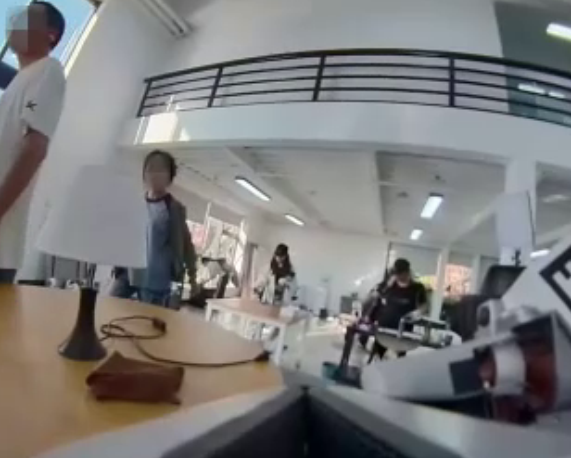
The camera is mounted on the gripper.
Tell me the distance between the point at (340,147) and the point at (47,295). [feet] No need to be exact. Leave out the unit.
9
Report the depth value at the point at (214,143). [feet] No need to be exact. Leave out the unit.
11
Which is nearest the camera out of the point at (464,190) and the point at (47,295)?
point at (47,295)
